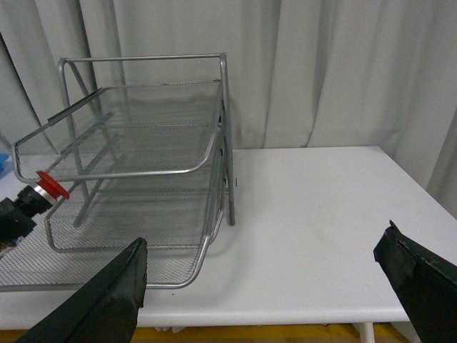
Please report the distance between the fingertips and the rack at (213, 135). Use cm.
26.7 centimetres from the fingertips.

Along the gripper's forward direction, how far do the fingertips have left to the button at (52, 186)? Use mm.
171 millimetres along the approach axis.

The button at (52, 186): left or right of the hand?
Going by the photo, left.

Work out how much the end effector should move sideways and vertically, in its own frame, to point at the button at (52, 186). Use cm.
It's 19.1 centimetres left and 8.7 centimetres down.

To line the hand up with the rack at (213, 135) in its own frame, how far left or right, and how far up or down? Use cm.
It's 2.8 centimetres left and 6.6 centimetres down in the gripper's frame.

